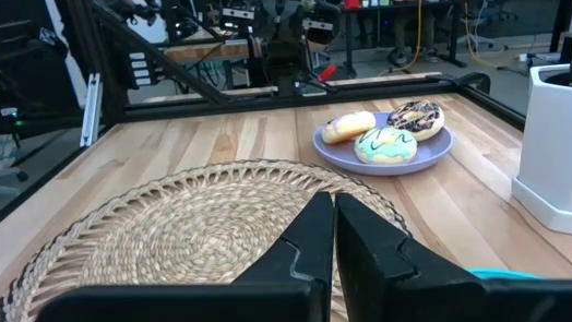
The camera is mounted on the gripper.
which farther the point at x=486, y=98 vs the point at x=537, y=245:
the point at x=486, y=98
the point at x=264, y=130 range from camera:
64 cm
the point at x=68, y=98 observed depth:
80 cm
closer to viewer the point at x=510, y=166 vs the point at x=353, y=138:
the point at x=510, y=166
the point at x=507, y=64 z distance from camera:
378 cm
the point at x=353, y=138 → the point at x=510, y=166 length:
21 cm
